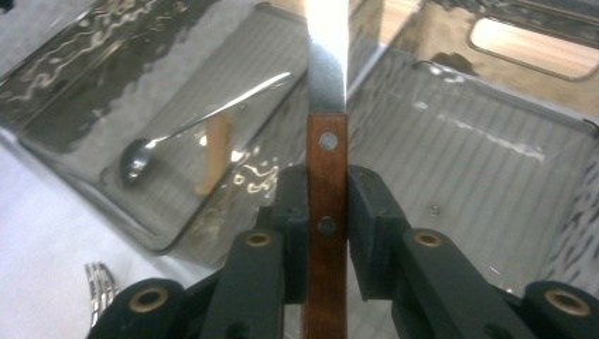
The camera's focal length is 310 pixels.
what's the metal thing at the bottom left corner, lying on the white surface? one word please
fork
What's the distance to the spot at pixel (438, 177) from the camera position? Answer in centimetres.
23.6
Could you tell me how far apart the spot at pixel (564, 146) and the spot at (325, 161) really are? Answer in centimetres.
24.4
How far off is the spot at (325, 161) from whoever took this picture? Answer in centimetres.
8.6
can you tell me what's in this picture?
a black gripper is holding a utensil with a riveted wooden handle and a metal top over clear plastic trays, with a spoon in the left tray and a fork on the white surface beside it.
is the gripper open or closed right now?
closed around a wooden handle
